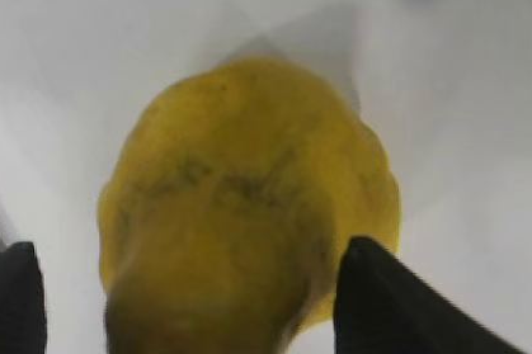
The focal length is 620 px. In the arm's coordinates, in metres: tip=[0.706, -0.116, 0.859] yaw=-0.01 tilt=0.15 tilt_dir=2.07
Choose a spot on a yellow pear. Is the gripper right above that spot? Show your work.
Yellow pear: at (246, 215)
Where the gripper would land: (185, 257)
Gap right in the picture ≈ 0.012 m
Gap up in the picture ≈ 0.010 m
Picture right, in the arm's axes = (cos(yaw), sin(yaw)) = (cos(-0.01), sin(-0.01)) = (1.000, -0.010)
Picture up, in the arm's axes = (-sin(yaw), cos(yaw)) = (0.010, 1.000)
Move = gap right × picture right + gap up × picture up = 0.012 × (1.000, -0.010) + 0.010 × (0.010, 1.000) = (0.012, 0.010) m
Target = tip + move = (0.706, -0.116) + (0.012, 0.010) = (0.718, -0.106) m
Length of the move = √(0.012² + 0.010²) = 0.016 m
Lined up (within 0.02 m)? 0.016 < 0.02, so yes
